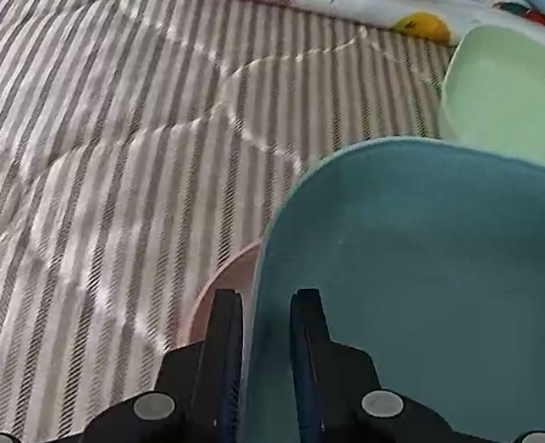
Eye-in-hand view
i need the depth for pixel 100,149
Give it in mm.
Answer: 215
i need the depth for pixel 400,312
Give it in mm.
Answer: 139
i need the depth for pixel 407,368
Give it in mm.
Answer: 133
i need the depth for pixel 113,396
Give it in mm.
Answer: 164
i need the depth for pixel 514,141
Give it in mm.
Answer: 275
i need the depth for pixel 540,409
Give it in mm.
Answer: 133
